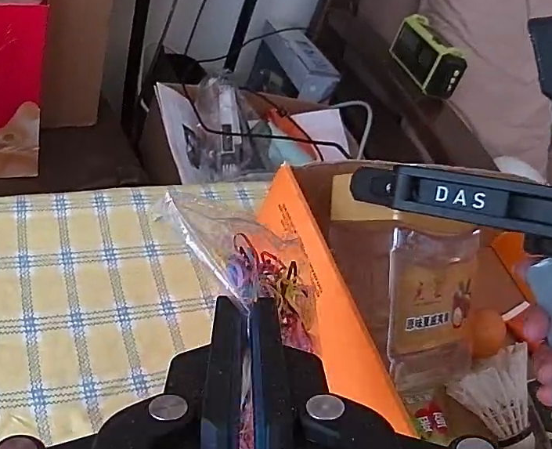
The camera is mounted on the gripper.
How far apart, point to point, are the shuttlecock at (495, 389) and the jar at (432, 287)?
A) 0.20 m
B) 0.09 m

B) 0.09 m

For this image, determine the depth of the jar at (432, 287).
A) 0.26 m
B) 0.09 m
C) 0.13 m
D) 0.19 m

A) 0.26 m

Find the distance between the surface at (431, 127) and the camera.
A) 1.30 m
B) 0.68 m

B) 0.68 m

